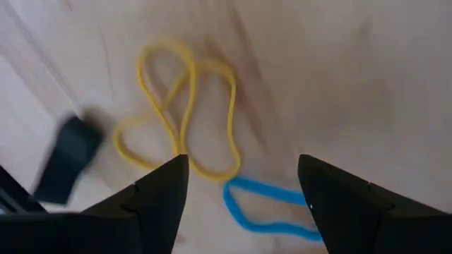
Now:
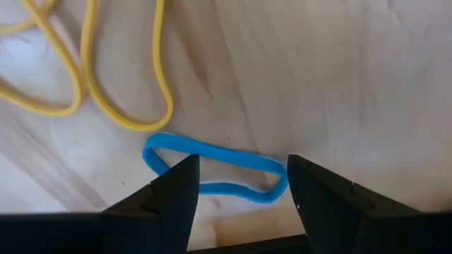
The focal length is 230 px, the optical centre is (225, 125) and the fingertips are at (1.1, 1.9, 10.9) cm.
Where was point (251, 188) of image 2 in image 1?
[304, 227]
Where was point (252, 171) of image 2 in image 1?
[303, 209]
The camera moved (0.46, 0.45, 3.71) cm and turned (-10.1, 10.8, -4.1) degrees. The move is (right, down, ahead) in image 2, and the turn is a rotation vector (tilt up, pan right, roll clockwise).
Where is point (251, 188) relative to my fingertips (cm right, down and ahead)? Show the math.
In image 1: (304, 227)
Lens distortion: small
Corrected for the turn = (304, 227) rotated by (10.1, -10.8, 4.1) degrees = (249, 182)
Parallax in y = 182 − 188 = -6 px, too small to triangulate
Depth by eye ≈ 12.4 cm
Right of the camera = (x − centre x) × depth ÷ focal length = (251 − 225) × 12.4 ÷ 230 = 1.4 cm
Down from the camera = (y − centre y) × depth ÷ focal length = (188 − 125) × 12.4 ÷ 230 = 3.4 cm
Offset = (right, down, depth) − fingertips = (1.4, 3.4, 12.4) − (1.1, 1.9, 10.9) = (0.3, 1.5, 1.5) cm
Between the fingers? no
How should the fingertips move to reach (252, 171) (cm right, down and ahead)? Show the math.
In image 1: (303, 209)
Lens distortion: small
Corrected for the turn = (303, 209) rotated by (10.1, -10.8, 4.1) degrees = (250, 166)
Parallax in y = 166 − 171 = -5 px, too small to triangulate
Depth by eye ≈ 11.7 cm
Right of the camera = (x − centre x) × depth ÷ focal length = (252 − 225) × 11.7 ÷ 230 = 1.4 cm
Down from the camera = (y − centre y) × depth ÷ focal length = (171 − 125) × 11.7 ÷ 230 = 2.3 cm
Offset = (right, down, depth) − fingertips = (1.4, 2.3, 11.7) − (1.1, 1.9, 10.9) = (0.3, 0.4, 0.8) cm
Between the fingers? maybe
